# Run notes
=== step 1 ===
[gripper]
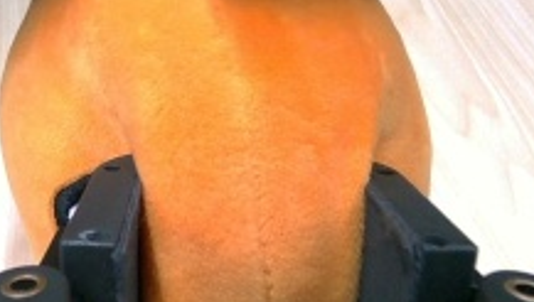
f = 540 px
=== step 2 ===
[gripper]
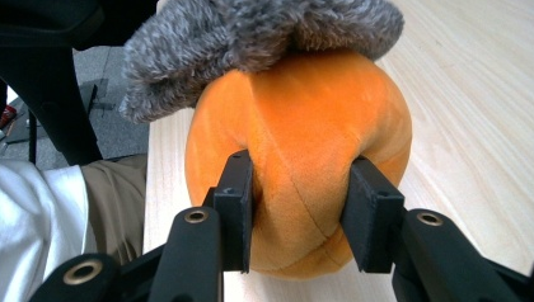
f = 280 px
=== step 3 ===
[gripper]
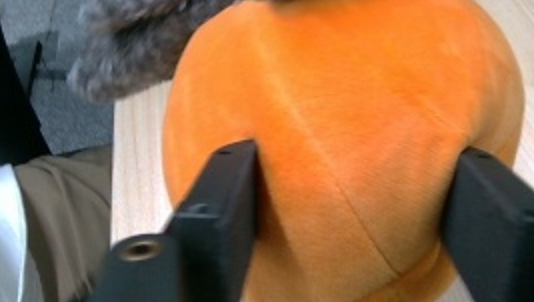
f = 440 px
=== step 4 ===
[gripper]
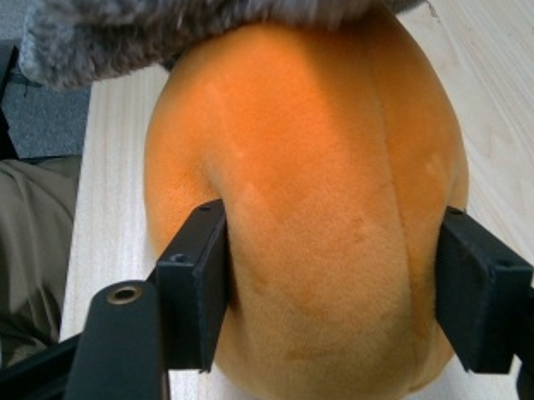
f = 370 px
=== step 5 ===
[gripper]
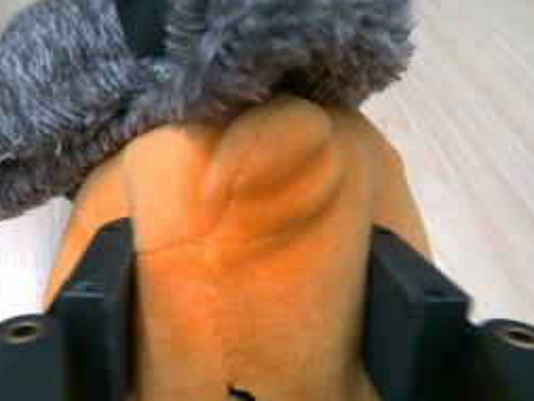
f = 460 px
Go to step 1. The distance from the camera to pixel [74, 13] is 9.4 cm.
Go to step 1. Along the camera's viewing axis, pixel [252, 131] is 8.1 cm out.
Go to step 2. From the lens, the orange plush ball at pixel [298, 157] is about 8.4 cm away.
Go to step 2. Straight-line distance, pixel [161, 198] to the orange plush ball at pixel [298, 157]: 16.6 cm.
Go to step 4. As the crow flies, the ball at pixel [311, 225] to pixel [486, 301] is 3.5 cm.
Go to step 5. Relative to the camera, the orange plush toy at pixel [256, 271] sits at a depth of 8.0 cm.
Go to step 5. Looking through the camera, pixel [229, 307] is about 7.8 cm away.
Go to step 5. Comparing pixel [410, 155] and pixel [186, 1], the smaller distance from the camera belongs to pixel [186, 1].
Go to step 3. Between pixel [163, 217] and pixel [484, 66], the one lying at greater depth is pixel [163, 217].
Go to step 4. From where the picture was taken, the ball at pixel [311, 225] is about 7.4 cm away.
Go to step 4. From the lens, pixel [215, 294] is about 7.6 cm away.
